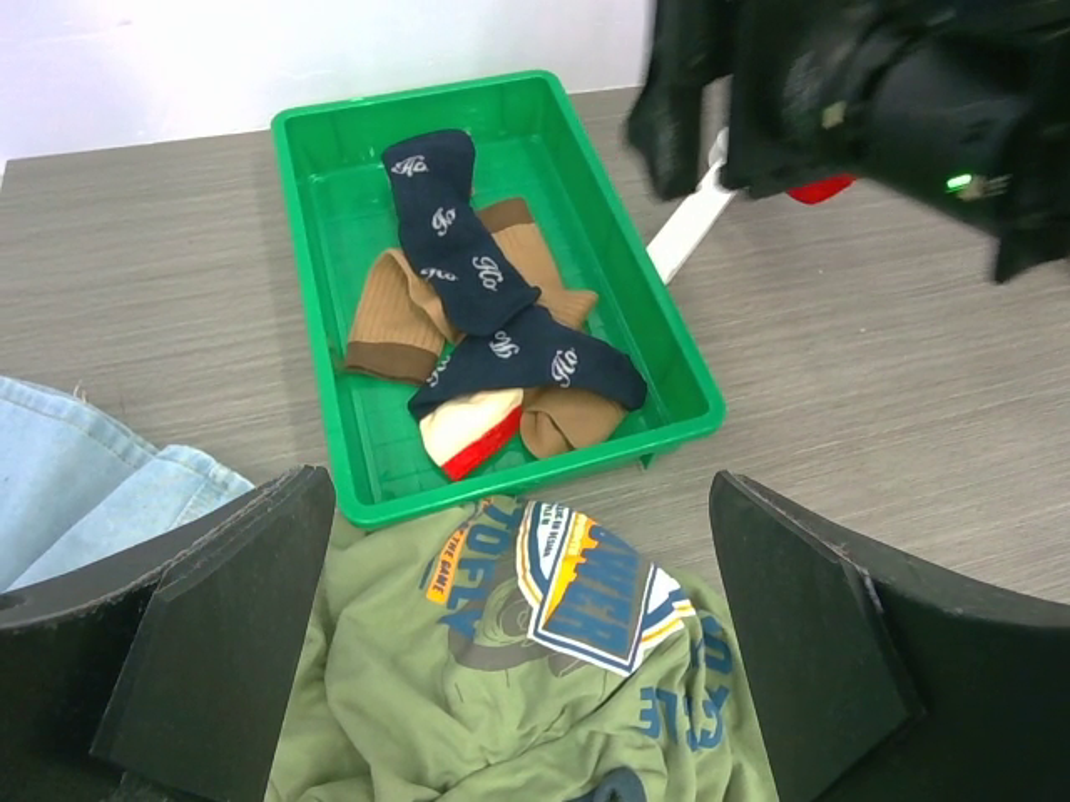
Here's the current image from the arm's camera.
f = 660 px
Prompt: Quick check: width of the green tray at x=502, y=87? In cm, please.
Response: 24.3 centimetres

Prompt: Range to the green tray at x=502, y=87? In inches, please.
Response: Depth: 22.4 inches.

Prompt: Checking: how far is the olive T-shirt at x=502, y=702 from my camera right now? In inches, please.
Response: The camera is 13.8 inches from the olive T-shirt at x=502, y=702.

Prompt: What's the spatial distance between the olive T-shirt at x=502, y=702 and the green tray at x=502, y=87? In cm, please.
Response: approx 48.9 centimetres

